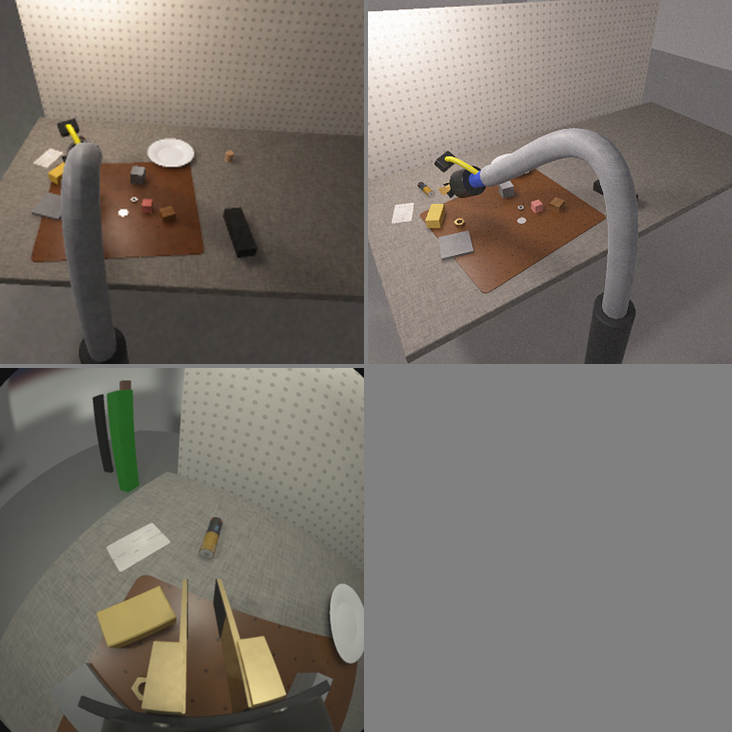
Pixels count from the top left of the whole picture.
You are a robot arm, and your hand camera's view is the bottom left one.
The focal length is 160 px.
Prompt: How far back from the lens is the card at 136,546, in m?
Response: 0.222

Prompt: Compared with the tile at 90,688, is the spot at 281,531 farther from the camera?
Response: yes

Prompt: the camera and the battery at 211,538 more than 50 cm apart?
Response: no

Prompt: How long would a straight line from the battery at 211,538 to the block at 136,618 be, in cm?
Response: 14.1

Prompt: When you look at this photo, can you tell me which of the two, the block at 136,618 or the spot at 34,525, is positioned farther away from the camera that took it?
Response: spot at 34,525

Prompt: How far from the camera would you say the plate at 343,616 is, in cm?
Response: 14.6

